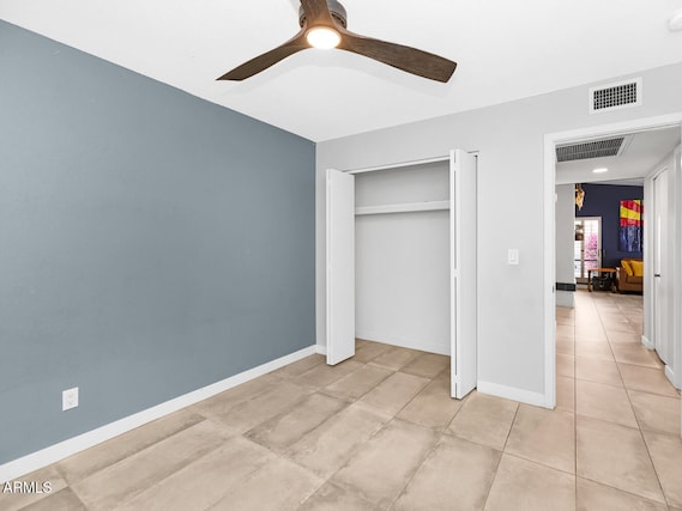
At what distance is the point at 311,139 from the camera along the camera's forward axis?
401cm

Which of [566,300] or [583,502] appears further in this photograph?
[566,300]

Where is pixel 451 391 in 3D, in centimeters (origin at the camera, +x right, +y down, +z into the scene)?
(96, 119, 291)

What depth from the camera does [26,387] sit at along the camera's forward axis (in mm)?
2001

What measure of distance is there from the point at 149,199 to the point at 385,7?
2.06 m

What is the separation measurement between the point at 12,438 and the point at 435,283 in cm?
373

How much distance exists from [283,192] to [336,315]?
57.7 inches

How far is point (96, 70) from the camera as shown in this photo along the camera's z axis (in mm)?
2276

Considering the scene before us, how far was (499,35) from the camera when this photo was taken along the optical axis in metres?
2.00

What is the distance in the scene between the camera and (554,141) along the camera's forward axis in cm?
267

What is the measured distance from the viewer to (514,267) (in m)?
2.85

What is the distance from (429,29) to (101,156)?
7.43 feet

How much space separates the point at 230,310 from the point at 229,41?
2.14 m

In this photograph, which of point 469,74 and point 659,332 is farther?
point 659,332

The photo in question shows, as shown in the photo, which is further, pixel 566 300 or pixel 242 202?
pixel 566 300

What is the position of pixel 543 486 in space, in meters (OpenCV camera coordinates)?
(1.10, 1.26, 1.81)

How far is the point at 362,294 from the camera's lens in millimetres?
4628

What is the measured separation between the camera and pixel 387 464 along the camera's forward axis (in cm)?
202

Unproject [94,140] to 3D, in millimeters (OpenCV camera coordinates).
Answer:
(-1643, -767, 2272)

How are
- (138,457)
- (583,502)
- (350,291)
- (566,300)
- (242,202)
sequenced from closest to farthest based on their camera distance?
(583,502) → (138,457) → (242,202) → (350,291) → (566,300)

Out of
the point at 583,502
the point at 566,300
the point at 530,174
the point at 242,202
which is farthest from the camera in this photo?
the point at 566,300

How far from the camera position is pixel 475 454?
210 centimetres

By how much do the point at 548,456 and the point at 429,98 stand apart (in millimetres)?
2774
